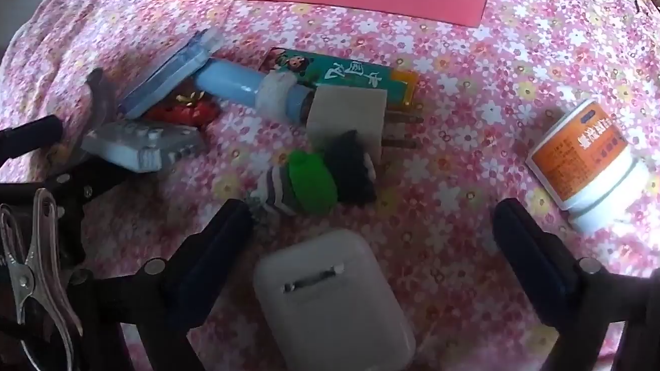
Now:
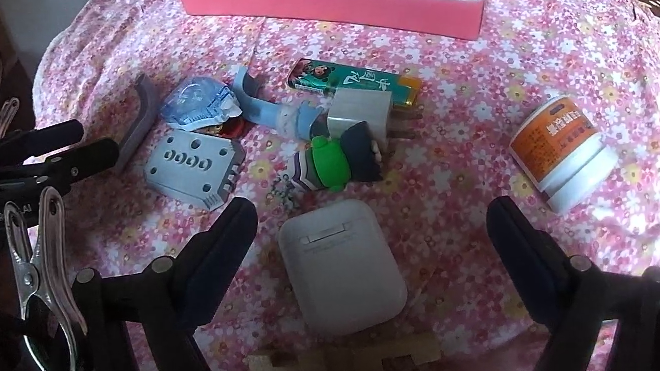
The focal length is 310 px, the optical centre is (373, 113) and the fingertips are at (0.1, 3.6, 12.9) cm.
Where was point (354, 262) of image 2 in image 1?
[351, 313]
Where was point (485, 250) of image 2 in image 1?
[501, 280]
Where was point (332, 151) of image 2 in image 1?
[314, 169]
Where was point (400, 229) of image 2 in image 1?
[401, 261]
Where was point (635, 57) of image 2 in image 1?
[647, 53]
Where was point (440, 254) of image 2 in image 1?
[450, 290]
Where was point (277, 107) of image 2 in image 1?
[246, 108]
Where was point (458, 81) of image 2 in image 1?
[459, 76]
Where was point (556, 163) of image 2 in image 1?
[587, 181]
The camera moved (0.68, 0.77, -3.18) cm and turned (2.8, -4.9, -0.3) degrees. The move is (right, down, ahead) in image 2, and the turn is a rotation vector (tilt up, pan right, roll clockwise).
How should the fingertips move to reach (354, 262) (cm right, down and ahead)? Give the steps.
In image 1: (351, 313)
Lens distortion: too large to triangulate
Estimated depth ~ 10.9 cm
Right of the camera ~ -0.7 cm
Down from the camera ~ 5.7 cm
From the fingertips = (right, down, depth) - fingertips = (-0.7, 5.7, 10.9) - (0.1, 3.6, 12.9) = (-0.8, 2.1, -2.0) cm
Is that point where the fingertips would close? maybe
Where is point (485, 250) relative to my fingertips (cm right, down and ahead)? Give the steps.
In image 1: (501, 280)
Lens distortion: too large to triangulate
Estimated depth ~ 12.1 cm
Right of the camera ~ 4.9 cm
Down from the camera ~ 6.1 cm
From the fingertips = (right, down, depth) - fingertips = (4.9, 6.1, 12.1) - (0.1, 3.6, 12.9) = (4.8, 2.5, -0.8) cm
Is that point where the fingertips would close? no
